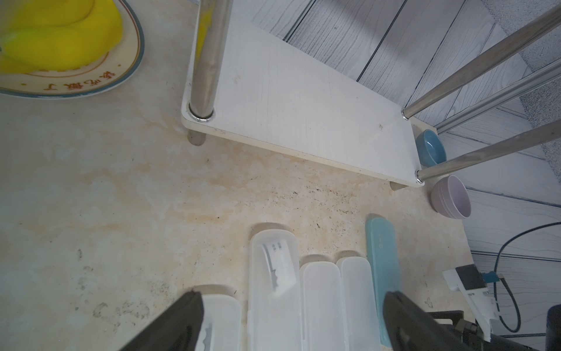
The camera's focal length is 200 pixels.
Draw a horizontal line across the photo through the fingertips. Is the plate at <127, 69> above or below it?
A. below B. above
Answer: B.
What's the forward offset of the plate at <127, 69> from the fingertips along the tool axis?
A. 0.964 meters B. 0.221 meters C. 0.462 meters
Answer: B.
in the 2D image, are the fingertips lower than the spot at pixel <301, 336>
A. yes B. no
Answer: B.
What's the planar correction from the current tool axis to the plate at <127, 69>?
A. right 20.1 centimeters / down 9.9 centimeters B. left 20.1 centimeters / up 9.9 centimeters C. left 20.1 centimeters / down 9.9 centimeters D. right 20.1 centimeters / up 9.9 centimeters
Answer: B.
